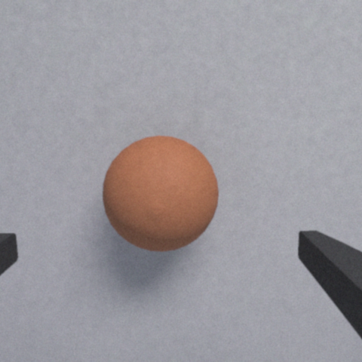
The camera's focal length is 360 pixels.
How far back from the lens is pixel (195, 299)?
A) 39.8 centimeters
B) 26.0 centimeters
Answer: B
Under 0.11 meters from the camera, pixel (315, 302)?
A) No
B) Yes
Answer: A
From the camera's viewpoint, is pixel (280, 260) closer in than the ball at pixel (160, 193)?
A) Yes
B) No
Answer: B
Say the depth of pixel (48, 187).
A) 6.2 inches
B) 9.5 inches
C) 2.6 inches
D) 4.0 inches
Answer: B
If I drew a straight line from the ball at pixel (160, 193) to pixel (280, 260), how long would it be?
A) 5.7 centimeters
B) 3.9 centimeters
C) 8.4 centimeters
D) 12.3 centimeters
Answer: D
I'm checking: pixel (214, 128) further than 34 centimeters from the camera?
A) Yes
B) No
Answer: B
